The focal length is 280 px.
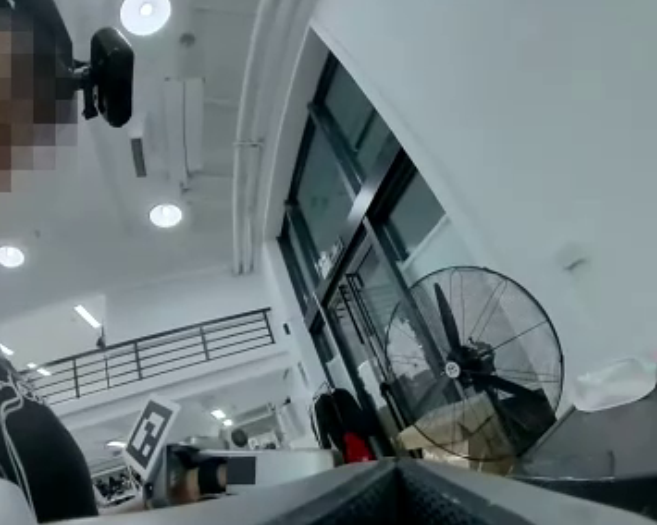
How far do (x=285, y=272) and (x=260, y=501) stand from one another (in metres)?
5.257

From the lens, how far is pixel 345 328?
11.934 feet

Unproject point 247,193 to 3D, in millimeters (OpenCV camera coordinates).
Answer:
(-1376, -1179, 4872)

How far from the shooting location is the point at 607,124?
0.631m

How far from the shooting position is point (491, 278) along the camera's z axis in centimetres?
88.6

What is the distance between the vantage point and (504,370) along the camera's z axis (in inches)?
32.83

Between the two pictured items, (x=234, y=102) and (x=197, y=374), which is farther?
(x=197, y=374)

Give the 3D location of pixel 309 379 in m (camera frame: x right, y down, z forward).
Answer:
(-0.344, 1.819, 4.179)

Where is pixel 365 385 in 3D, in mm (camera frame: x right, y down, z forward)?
(433, 1560, 3307)

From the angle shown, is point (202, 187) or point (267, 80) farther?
point (202, 187)

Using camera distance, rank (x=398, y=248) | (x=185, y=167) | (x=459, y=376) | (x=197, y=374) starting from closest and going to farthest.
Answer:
(x=459, y=376)
(x=398, y=248)
(x=185, y=167)
(x=197, y=374)

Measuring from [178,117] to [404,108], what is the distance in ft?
11.194

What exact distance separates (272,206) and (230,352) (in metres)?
2.825

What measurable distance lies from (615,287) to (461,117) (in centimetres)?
103.7

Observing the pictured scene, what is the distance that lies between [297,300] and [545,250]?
437.5 cm

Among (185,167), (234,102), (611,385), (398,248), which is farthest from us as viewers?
(185,167)

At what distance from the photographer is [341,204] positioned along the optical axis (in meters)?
3.380

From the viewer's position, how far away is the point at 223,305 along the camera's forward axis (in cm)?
579.1

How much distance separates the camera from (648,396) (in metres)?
0.244

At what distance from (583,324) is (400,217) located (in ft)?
6.014

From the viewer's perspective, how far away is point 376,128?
2711 millimetres

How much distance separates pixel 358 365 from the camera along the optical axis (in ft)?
11.319

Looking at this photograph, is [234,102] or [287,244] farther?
[287,244]
